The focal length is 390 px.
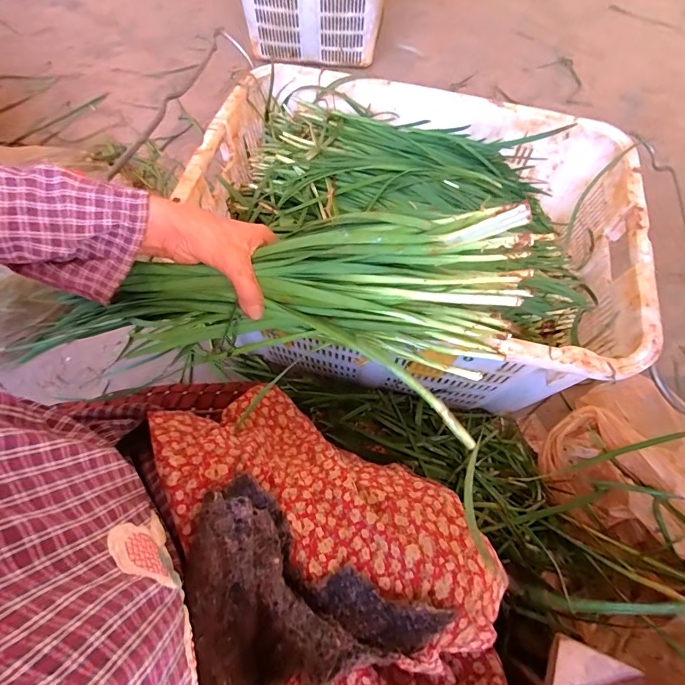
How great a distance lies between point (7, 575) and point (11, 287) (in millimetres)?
741

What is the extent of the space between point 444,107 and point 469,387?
0.516 meters

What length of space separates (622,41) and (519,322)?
1688 millimetres

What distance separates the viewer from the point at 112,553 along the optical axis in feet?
0.691

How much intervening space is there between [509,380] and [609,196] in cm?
37.3

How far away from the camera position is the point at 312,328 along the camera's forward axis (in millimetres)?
375

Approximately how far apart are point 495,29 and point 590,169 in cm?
121.7

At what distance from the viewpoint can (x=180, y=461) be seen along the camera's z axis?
36.5cm

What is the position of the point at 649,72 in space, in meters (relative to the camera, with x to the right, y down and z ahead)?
(1.145, -1.008, 1.453)

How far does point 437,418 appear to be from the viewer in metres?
0.792

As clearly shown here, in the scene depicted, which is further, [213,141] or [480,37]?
[480,37]

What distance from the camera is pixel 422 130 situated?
0.752 meters

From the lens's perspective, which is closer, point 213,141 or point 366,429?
point 213,141

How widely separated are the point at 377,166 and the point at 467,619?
2.016 feet

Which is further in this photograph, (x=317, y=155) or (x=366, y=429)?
(x=366, y=429)

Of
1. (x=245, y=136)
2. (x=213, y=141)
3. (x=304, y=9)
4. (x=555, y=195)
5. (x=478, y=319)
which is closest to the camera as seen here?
(x=478, y=319)

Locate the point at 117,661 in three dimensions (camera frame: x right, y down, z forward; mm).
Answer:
(-86, 123, 150)

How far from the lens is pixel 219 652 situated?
28.6cm

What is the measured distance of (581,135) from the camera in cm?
68.0

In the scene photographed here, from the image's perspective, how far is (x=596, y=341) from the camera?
574 mm

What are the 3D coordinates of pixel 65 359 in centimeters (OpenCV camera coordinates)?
(-60.6, 3.8, 85.2)

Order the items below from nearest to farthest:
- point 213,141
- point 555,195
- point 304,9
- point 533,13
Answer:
point 213,141 < point 555,195 < point 304,9 < point 533,13

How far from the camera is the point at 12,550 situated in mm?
167
